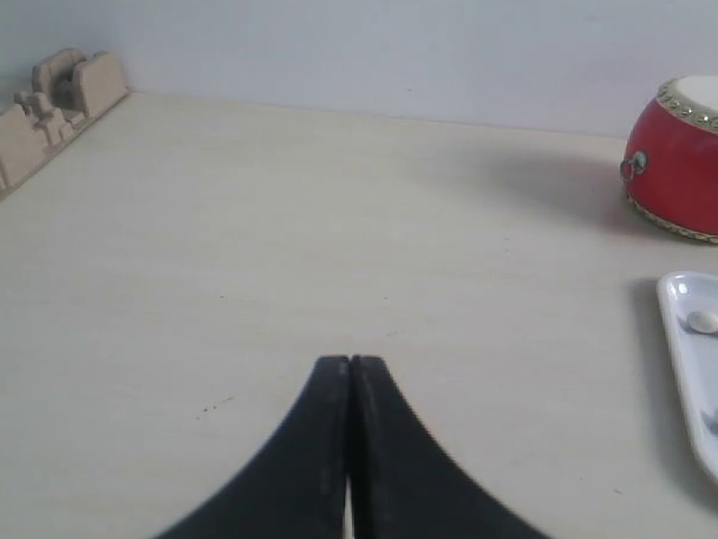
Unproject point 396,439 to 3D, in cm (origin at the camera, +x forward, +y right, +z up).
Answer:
(8.5, 0.5, -2.4)

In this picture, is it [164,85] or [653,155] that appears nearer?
[653,155]

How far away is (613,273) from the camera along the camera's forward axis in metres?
0.452

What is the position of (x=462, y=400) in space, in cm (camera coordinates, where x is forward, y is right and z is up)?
(34.4, 6.0, -7.6)

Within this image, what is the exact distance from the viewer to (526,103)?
646 mm

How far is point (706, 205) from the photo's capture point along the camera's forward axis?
46.5cm

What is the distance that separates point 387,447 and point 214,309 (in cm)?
32.8

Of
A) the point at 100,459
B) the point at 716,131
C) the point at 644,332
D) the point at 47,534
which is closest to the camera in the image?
the point at 47,534

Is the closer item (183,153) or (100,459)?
(100,459)

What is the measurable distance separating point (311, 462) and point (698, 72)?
0.680m

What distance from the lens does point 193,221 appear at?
0.476 metres

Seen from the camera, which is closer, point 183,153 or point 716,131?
point 716,131

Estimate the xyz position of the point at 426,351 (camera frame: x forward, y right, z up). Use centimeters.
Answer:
(37.4, 4.3, -5.2)

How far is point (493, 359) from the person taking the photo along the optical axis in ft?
1.218

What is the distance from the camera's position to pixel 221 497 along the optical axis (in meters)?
0.070

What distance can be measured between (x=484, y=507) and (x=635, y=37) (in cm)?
64.4

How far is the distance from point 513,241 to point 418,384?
180 mm

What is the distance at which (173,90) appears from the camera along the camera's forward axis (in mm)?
681

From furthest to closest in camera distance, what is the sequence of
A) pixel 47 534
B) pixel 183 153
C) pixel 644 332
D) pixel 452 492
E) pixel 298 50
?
pixel 298 50, pixel 183 153, pixel 644 332, pixel 47 534, pixel 452 492

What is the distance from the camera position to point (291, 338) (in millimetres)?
376

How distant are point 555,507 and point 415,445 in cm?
24.7

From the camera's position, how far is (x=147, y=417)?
0.323 metres

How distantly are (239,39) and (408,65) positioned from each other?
19.0 centimetres
